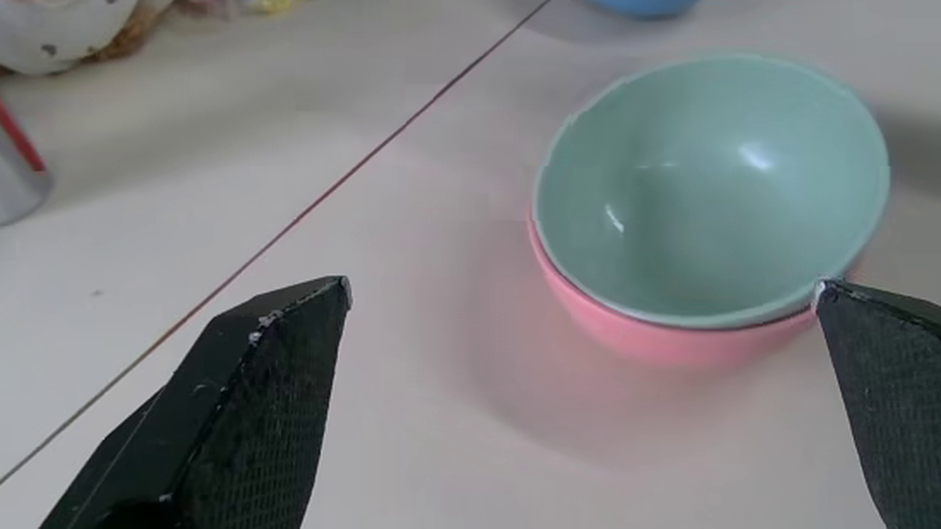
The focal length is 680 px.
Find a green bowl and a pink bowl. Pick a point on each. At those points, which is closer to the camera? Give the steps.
Green bowl: at (719, 184), depth ~ 30.2 cm
Pink bowl: at (640, 341), depth ~ 23.2 cm
Comparison: 23.2 < 30.2
Answer: pink bowl
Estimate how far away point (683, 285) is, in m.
0.283
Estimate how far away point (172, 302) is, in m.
0.281
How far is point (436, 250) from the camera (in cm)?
30.3
